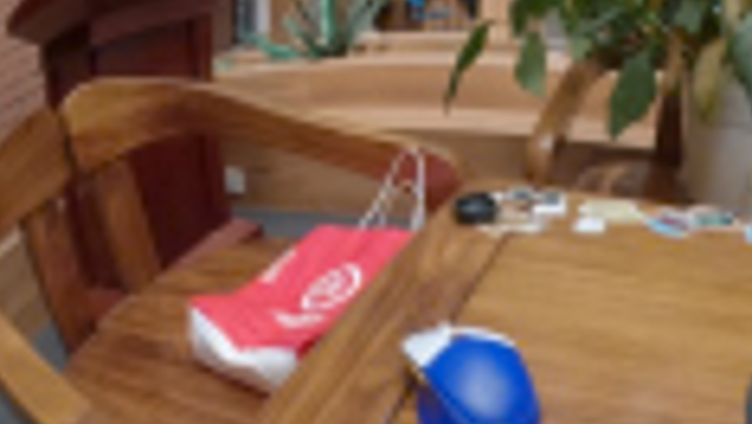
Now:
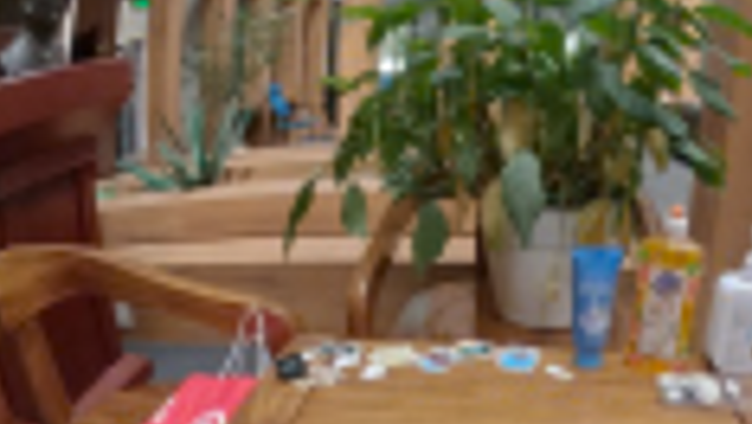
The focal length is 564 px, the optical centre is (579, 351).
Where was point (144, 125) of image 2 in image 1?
[265, 9]
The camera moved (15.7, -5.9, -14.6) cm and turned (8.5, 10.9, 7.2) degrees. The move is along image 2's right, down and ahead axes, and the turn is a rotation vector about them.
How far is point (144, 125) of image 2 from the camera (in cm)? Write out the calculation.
In image 1: (265, 9)
Lens distortion: too large to triangulate
Depth ≈ 404.6 cm
